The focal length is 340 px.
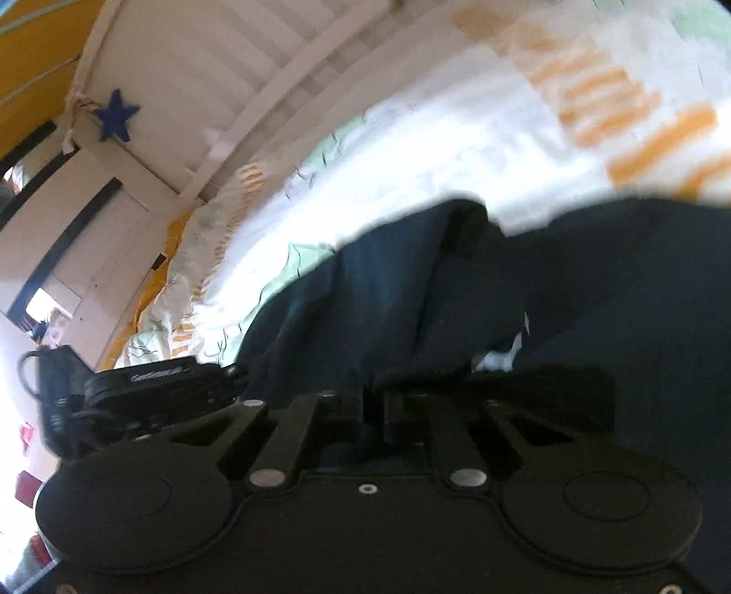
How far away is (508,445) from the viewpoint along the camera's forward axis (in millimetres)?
66

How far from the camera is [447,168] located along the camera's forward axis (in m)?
0.324

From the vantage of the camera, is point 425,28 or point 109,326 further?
point 109,326

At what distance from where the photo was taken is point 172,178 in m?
1.218

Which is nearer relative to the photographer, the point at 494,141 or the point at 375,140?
the point at 494,141

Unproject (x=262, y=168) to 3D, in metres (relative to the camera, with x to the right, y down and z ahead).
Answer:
(-0.351, -0.426, 1.014)

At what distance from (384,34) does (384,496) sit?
106.2 centimetres

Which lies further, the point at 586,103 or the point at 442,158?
the point at 442,158

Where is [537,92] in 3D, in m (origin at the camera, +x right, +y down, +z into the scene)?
(0.174, -0.215, 0.273)

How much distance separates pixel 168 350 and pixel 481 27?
1.022 m

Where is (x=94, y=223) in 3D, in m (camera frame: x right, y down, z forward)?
(-1.044, -0.290, 0.954)

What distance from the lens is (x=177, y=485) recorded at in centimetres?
4.8

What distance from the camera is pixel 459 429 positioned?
7.5cm

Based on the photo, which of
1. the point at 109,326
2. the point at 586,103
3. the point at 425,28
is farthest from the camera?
the point at 109,326

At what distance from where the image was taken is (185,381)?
0.187 meters

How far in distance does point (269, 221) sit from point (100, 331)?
75.8 centimetres

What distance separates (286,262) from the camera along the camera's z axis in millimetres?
493

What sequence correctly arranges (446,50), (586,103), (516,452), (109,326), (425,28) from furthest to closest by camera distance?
(109,326) → (425,28) → (446,50) → (586,103) → (516,452)

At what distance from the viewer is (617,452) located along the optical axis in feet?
0.176

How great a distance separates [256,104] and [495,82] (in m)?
0.877

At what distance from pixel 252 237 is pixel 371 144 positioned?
14.90 inches

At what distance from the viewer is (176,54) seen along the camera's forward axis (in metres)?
0.796

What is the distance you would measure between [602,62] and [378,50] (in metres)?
0.760
